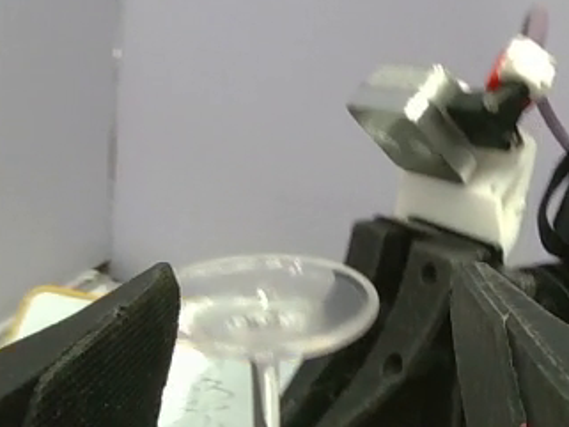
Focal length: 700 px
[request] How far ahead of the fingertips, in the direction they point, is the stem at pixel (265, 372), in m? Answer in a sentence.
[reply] The fingertips would draw level with the stem at pixel (265, 372) after a forward move of 0.012 metres.
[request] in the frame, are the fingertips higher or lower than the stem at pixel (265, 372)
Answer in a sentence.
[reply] In the frame, the fingertips appear higher than the stem at pixel (265, 372).
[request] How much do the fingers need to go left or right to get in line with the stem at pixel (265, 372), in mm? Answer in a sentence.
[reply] The side-to-side move that centers the gripper on the stem at pixel (265, 372) is 18 millimetres to the left.
